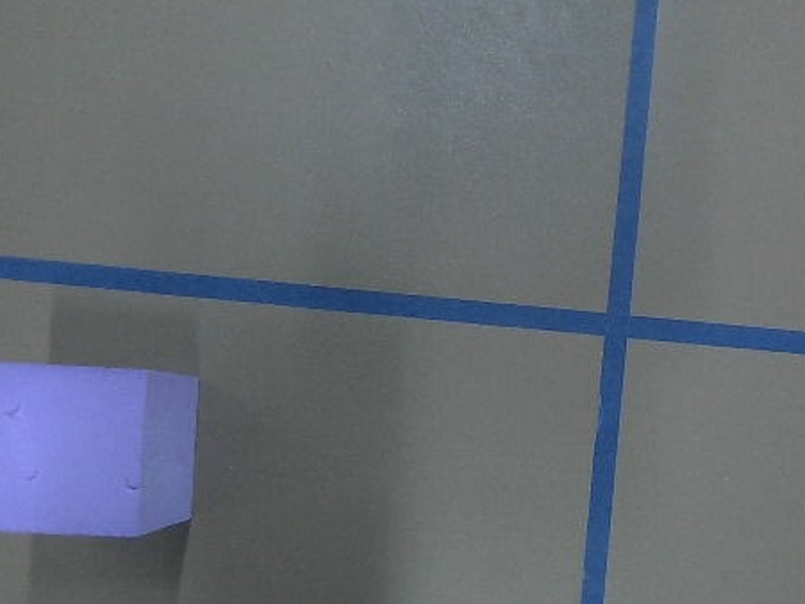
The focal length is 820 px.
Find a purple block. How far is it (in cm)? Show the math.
Location: (79, 447)
Edge pixels: (78, 533), (86, 367)
Size in pixels = sqrt((86 - 78)^2 + (533 - 367)^2) = 166 px
Real size ≈ 5.9 cm
Distance from the camera = focal length * real size / size in pixels = 820 * 5.9 / 166 = 29.1 cm
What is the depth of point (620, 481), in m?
0.36
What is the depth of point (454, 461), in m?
0.36
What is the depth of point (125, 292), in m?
0.36
